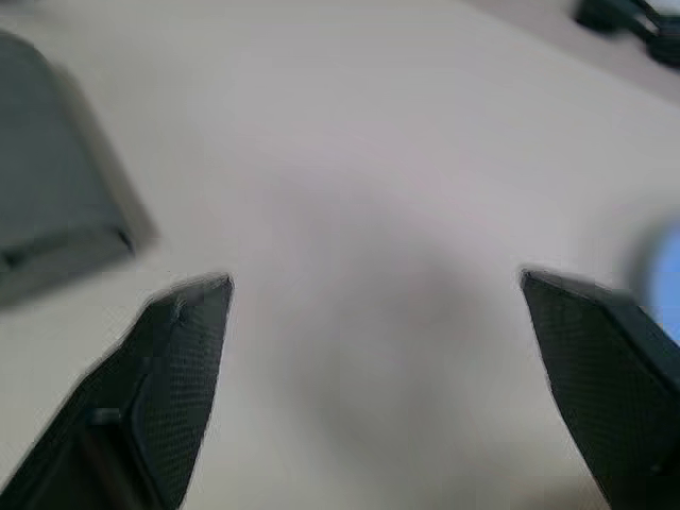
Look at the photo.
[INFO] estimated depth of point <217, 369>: 3.5 inches
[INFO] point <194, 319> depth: 3.1 inches
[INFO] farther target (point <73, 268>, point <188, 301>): point <73, 268>
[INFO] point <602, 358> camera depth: 2.8 inches
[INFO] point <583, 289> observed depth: 3.1 inches
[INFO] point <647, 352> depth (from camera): 2.4 inches
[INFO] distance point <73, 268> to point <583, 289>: 7.7 inches
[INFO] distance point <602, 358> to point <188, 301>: 2.9 inches
